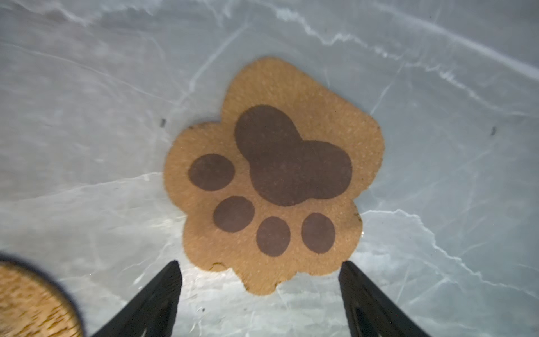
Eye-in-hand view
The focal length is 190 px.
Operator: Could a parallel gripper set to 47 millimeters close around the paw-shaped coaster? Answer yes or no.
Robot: No.
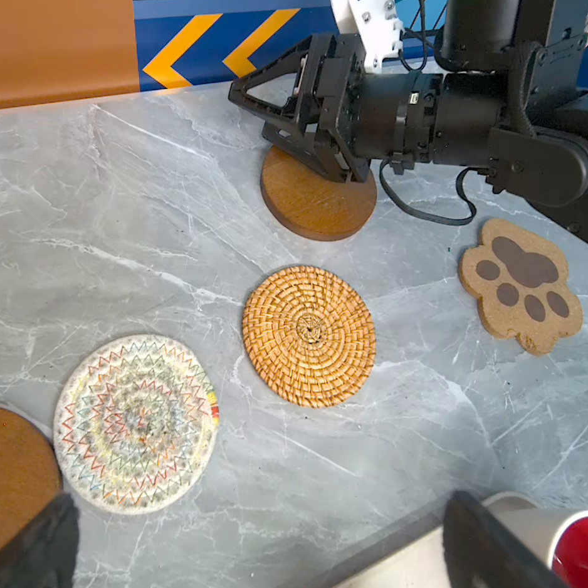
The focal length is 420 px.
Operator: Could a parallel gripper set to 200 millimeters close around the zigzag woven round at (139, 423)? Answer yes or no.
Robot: Yes.
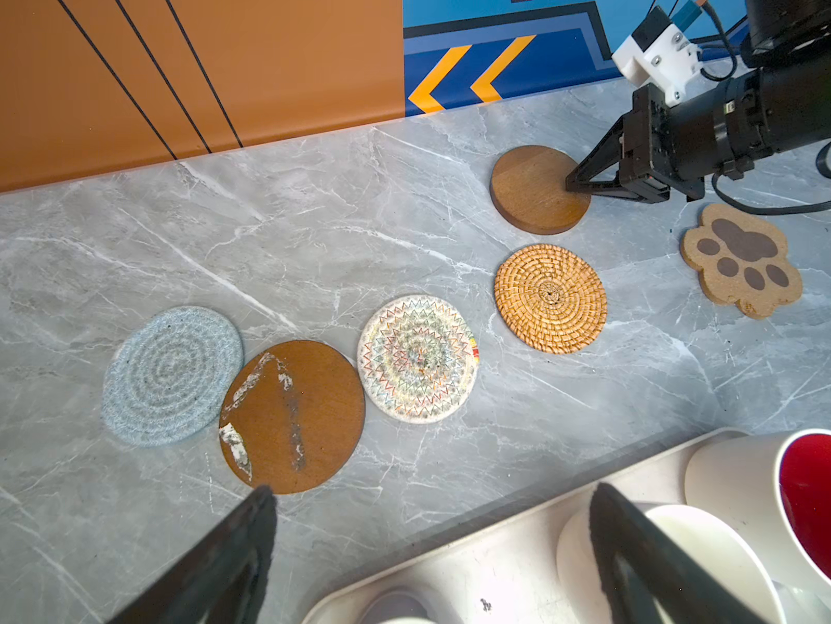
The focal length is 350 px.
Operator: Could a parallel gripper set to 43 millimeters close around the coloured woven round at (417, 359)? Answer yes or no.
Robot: No.
